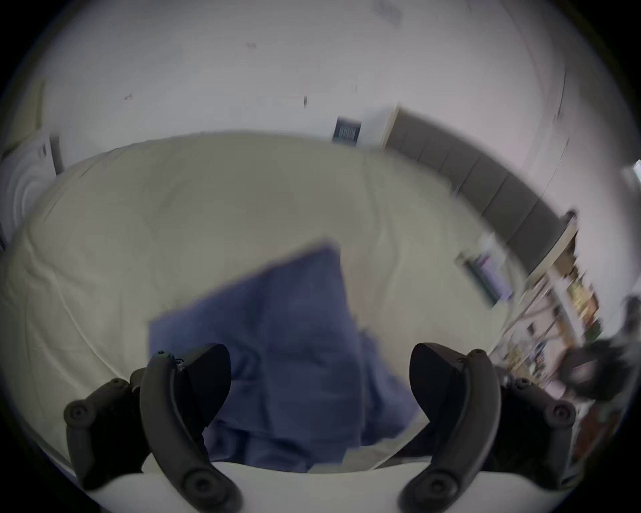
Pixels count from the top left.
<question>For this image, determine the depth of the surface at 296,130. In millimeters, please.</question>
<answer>925 millimeters</answer>
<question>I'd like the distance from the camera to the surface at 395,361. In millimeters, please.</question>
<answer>210 millimeters</answer>
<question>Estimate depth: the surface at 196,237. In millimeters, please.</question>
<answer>226 millimeters</answer>
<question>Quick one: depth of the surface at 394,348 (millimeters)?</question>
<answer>223 millimeters</answer>
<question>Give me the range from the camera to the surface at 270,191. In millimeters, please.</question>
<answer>348 millimeters</answer>
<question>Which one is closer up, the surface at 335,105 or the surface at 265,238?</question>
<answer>the surface at 265,238</answer>
